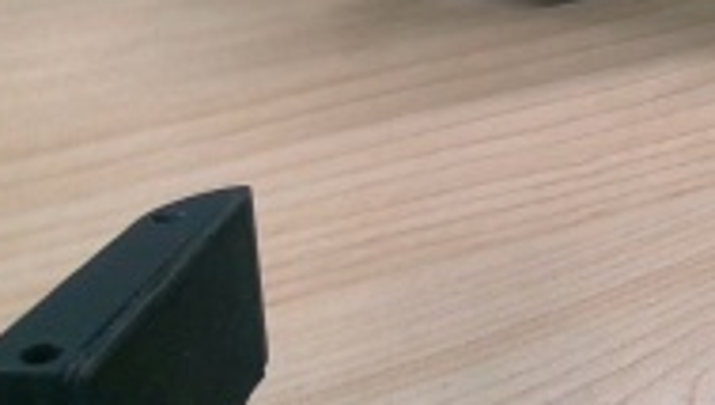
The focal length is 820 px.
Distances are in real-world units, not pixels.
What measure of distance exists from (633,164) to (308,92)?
126 millimetres

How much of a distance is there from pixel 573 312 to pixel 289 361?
0.083 meters

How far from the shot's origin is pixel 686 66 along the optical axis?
30.0cm

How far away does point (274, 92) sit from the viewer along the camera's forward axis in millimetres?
323

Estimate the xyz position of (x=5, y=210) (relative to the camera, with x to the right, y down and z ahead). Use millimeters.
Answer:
(-116, 2, 303)

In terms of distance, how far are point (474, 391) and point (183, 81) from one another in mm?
179

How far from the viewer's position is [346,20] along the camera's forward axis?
0.348 meters

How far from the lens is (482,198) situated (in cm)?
26.9

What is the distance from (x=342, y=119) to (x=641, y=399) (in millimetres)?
149

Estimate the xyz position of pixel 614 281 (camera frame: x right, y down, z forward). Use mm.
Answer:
(77, 24, 239)

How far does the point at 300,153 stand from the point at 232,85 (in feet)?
0.167

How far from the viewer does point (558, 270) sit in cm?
24.5

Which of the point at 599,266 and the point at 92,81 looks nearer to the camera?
the point at 599,266

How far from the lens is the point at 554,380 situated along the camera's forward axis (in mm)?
221

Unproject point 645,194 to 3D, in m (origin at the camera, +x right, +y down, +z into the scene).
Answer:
(0.094, -0.002, 0.259)

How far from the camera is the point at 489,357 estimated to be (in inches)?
9.05

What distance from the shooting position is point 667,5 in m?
0.328

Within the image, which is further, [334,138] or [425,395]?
[334,138]

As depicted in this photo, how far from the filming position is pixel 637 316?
0.229m

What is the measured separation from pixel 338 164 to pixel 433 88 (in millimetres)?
50

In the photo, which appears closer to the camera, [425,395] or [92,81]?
[425,395]
